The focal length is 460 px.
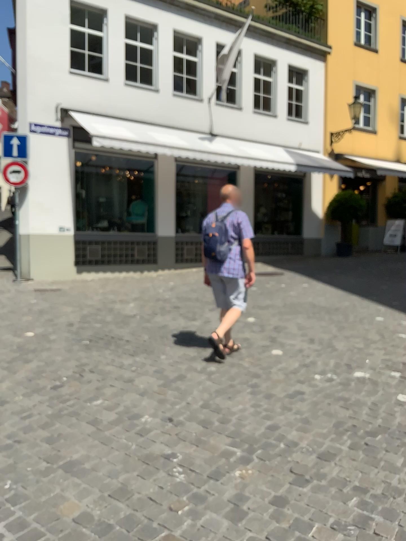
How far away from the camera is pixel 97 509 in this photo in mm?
2137

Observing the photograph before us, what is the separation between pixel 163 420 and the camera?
303 centimetres

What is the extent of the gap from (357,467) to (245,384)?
1283 millimetres

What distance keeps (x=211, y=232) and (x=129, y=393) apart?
160cm

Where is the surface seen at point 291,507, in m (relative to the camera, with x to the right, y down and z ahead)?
(0.41, 1.12, 2.15)

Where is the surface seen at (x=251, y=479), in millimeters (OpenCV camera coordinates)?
(247, 1090, 2365)

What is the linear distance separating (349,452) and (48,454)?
1733 millimetres

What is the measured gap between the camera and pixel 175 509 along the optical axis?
7.03 feet

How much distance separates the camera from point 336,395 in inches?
138

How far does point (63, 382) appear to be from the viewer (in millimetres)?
3695

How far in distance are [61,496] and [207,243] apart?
2545 millimetres

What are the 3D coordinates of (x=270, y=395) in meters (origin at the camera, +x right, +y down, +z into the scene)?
(0.51, 0.96, 3.47)

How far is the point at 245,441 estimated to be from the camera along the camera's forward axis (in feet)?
9.02

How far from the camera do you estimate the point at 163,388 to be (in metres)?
3.57

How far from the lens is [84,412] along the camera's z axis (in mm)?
3166

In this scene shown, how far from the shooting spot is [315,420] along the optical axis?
306 centimetres
